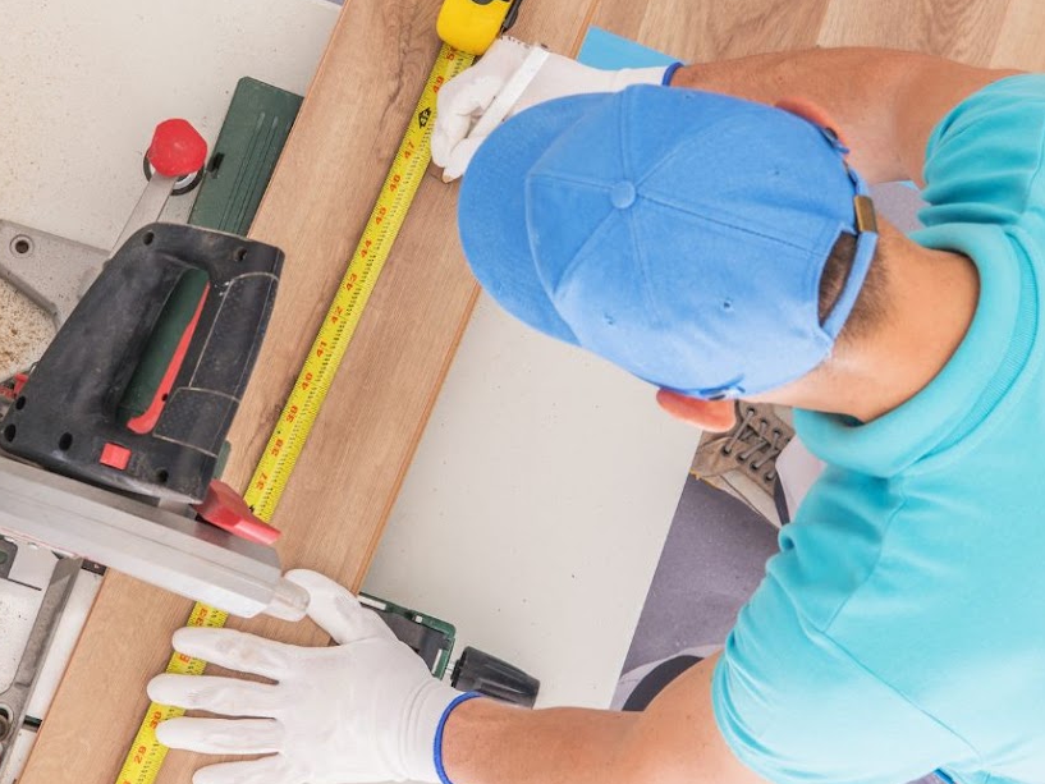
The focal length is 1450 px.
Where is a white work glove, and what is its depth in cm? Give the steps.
Location: (513, 95)
Edge pixels: (429, 140), (667, 67)
Span in the image = sqrt((667 - 429)^2 + (140 - 67)^2) = 249 px
Physical span ≈ 16.2 cm
Depth = focal length * physical span / span in the image = 1450 * 16.2 / 249 = 94.3 cm
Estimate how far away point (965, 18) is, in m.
1.417
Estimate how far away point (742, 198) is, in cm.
71.4
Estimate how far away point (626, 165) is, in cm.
73.0
